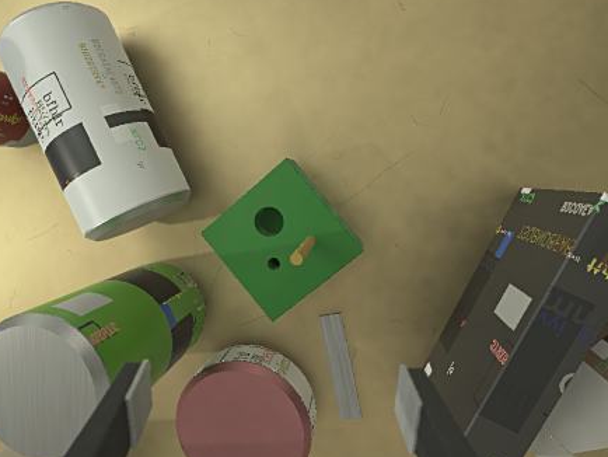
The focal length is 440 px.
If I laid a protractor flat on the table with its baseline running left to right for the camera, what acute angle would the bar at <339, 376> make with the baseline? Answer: 78°
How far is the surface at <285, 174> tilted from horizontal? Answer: 1°
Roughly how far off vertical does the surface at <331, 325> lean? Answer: 90°
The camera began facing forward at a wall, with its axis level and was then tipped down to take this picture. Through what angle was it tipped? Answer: 81°
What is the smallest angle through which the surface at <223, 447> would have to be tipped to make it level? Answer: 0°
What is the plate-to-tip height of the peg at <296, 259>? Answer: 0.059 m
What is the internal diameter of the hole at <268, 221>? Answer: 0.017 m
